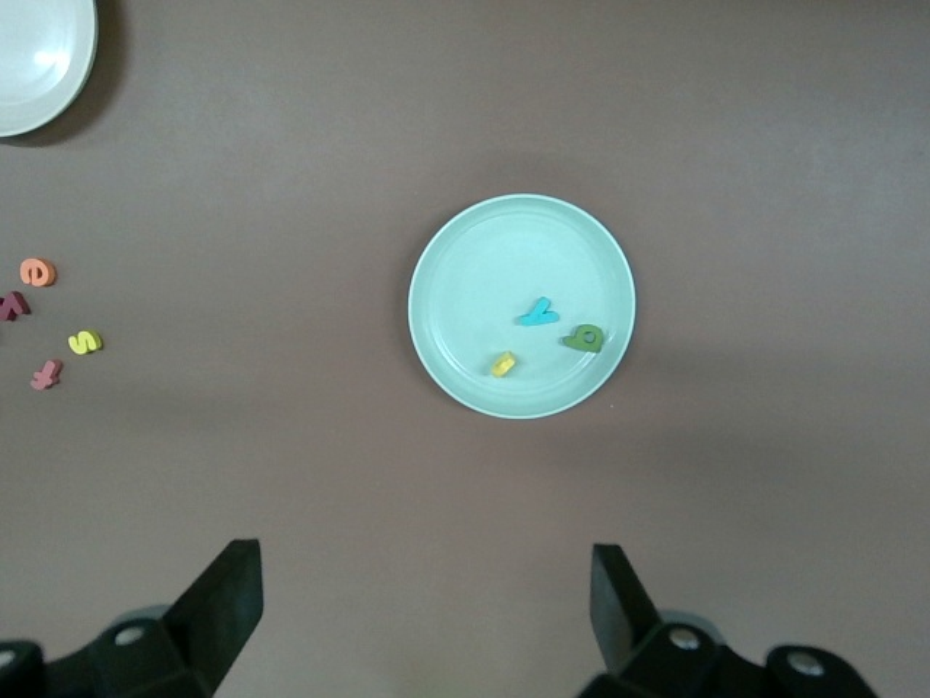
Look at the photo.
Input: How far ahead of your fingertips is the green plate seen at 494,262, counting only the way the gripper faces?
Output: Roughly 0.351 m.
Input: I'm aiming for the green plate seen at 494,262: left or right from here?
Output: Right.
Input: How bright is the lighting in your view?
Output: Fairly dim, with soft shadows
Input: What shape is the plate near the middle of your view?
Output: The plate is round.
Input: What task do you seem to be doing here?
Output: I seem to be sorting small colourful letter pieces onto a plate.
